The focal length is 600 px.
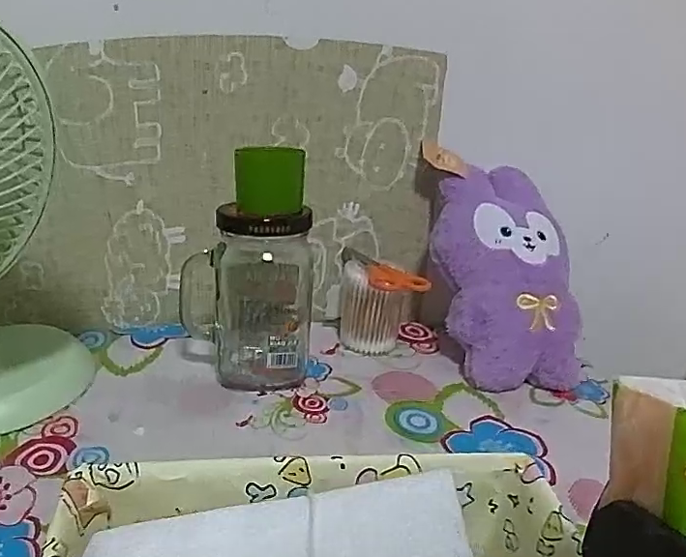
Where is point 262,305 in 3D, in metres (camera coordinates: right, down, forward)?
(-0.059, 0.019, 0.438)

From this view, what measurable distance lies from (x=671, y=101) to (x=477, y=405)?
1.537ft

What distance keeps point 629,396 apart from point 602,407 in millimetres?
443

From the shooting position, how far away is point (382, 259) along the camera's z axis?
610 millimetres

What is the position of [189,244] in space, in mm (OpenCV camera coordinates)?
(-144, -36, 559)

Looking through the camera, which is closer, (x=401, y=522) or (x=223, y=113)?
(x=401, y=522)

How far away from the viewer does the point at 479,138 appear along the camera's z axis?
59.1 centimetres

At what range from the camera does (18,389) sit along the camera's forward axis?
0.399 meters

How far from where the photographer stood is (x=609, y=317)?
2.297 feet

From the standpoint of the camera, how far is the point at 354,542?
9.3 centimetres

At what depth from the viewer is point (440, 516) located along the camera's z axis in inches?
3.82

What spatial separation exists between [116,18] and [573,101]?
1.488ft

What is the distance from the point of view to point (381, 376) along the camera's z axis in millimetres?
502

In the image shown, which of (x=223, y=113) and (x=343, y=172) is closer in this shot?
(x=223, y=113)

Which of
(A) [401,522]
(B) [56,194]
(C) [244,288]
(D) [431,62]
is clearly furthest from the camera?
(D) [431,62]

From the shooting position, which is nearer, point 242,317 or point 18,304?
point 242,317

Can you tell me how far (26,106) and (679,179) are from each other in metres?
0.693

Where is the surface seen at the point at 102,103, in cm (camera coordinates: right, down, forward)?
(-20.6, -17.0, 49.7)

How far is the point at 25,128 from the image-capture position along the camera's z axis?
30.7cm

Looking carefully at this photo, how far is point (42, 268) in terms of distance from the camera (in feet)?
1.729

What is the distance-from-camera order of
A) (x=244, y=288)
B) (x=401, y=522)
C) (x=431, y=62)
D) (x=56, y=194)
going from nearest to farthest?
(x=401, y=522) < (x=244, y=288) < (x=56, y=194) < (x=431, y=62)

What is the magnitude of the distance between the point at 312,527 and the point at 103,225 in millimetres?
497

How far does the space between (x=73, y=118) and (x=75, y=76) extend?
0.040 metres
